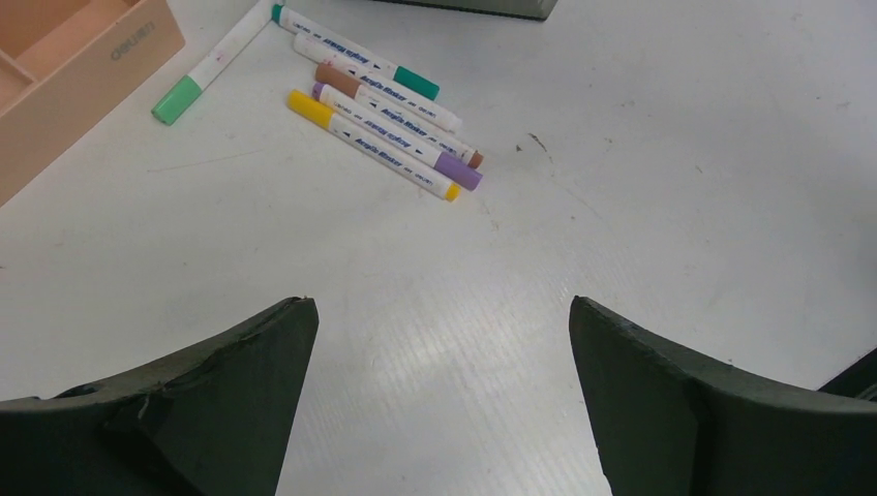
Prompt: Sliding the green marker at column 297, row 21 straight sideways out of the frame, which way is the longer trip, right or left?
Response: right

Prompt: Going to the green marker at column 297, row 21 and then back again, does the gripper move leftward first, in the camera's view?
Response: yes

